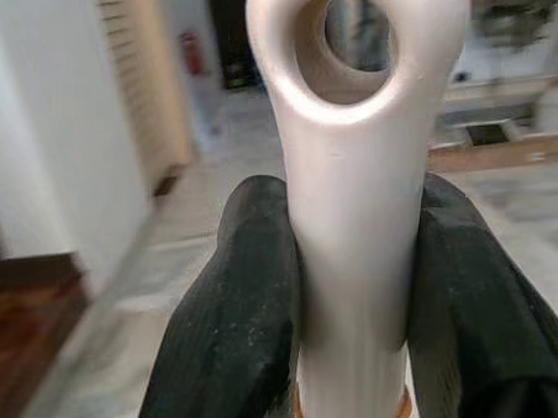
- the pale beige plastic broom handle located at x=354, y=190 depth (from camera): 69 millimetres
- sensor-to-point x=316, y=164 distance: 69 millimetres
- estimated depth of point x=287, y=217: 80 millimetres
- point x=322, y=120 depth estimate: 65 millimetres
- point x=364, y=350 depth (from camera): 84 millimetres
